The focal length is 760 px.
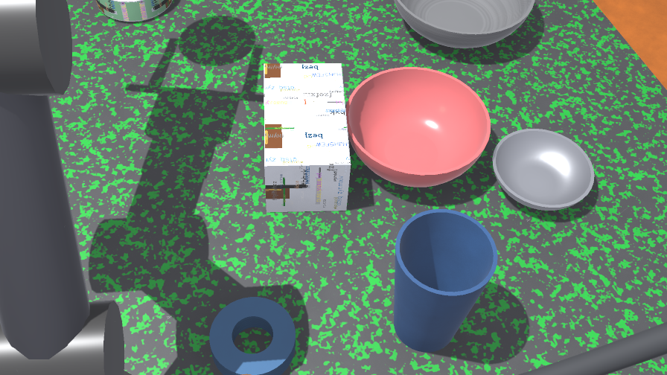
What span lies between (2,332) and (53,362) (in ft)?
0.11

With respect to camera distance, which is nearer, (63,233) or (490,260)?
(63,233)

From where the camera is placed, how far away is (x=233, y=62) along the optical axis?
2.613 feet

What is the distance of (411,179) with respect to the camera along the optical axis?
657 mm

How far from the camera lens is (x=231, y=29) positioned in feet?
2.71

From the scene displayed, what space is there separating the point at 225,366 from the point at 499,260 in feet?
0.83

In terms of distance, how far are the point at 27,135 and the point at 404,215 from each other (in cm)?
39.2

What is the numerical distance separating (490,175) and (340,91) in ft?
0.54

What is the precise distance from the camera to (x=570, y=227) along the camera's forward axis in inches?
27.02

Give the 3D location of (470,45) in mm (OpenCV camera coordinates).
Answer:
(142, -147, 784)

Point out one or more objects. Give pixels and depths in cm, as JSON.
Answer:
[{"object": "bowl", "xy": [417, 126], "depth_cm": 74.6}, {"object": "cup", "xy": [442, 265], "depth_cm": 59.7}]

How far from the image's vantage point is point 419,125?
2.449 ft

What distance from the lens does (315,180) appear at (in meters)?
0.65

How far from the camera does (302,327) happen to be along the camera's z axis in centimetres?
61.4

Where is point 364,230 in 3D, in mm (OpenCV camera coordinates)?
(28, 38, 674)

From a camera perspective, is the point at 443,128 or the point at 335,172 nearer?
the point at 335,172

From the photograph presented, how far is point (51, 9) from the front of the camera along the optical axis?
1.141 feet

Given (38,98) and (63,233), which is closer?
(38,98)
